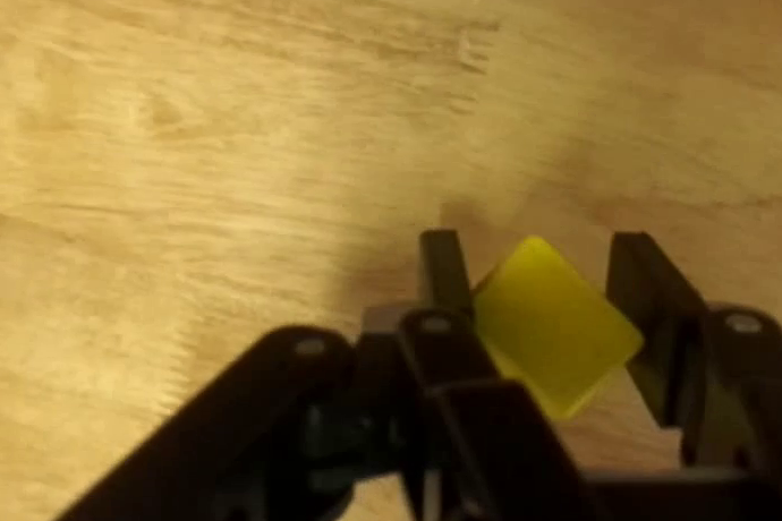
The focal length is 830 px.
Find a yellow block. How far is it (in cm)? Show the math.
Location: (558, 330)
Endpoints: (493, 270), (606, 383)
Size in the image = sqrt((606 - 493)^2 + (383 - 270)^2) = 160 px
True size: about 2.9 cm
Distance from the camera = focal length * true size / size in the image = 830 * 2.9 / 160 = 15.0 cm
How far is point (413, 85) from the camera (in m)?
0.199
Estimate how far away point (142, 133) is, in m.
0.205
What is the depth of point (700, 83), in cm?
19.5
